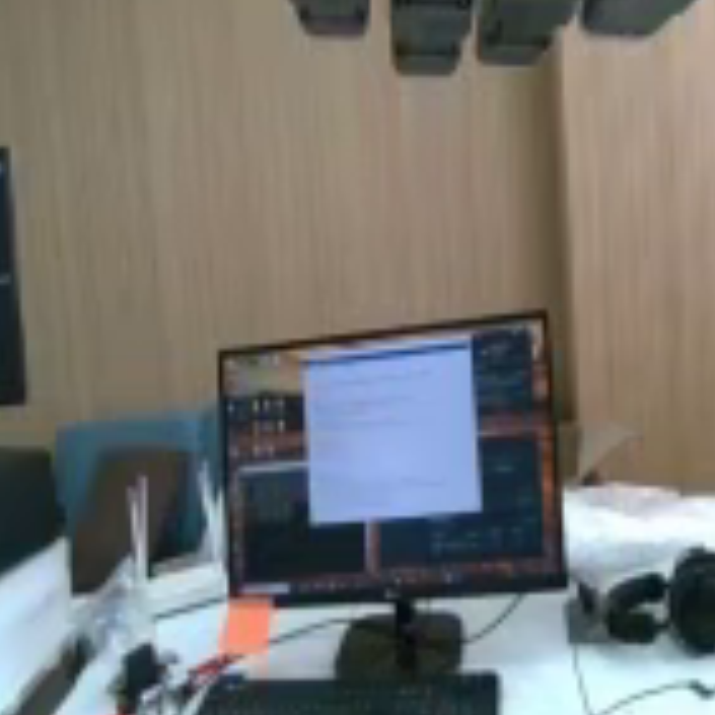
Input: Of the surface at <7, 276> and the surface at <656, 230>, which sits deeper in the scene?
Output: surface at <656, 230>
Input: So how far away from us is the surface at <185, 256> in this picture (metres)? Just the number.
Output: 2.77
Input: Now determine: the surface at <266, 570> or the surface at <600, 332>, which is farther from the camera?
Output: surface at <600, 332>
Input: depth from camera for the surface at <692, 220>
Use metres. Just the number.
Output: 2.43
